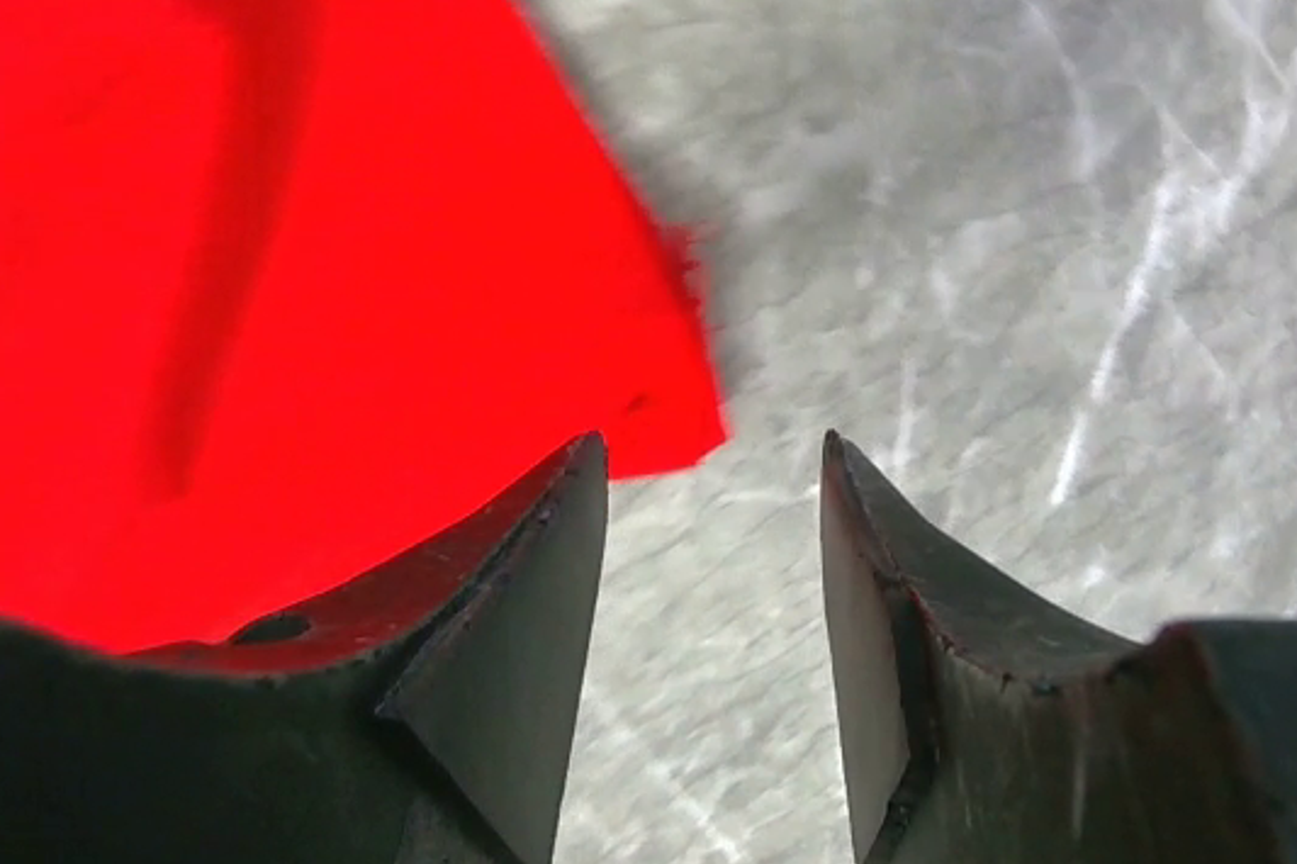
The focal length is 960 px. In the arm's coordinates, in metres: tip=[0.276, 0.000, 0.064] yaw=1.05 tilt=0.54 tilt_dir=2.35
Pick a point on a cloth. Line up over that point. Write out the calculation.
Cloth: pixel (305, 261)
Spot straight below the gripper: (678, 335)
Error right in the image ≈ -0.072 m
Error up in the image ≈ 0.020 m
Image right, in the arm's axes = (cos(yaw), sin(yaw)) = (cos(1.05), sin(1.05)) = (0.498, 0.867)
Image up, in the arm's axes = (-sin(yaw), cos(yaw)) = (-0.867, 0.498)
Move = error right × image right + error up × image up = -0.072 × (0.498, 0.867) + 0.020 × (-0.867, 0.498) = (-0.053, -0.052) m
Target = tip + move = (0.276, 0.000) + (-0.053, -0.052) = (0.223, -0.052) m
Distance to move = √((-0.053)² + (-0.052)²) = 0.074 m
Lined up already (within 0.02 m)? 0.074 ≥ 0.02, so no
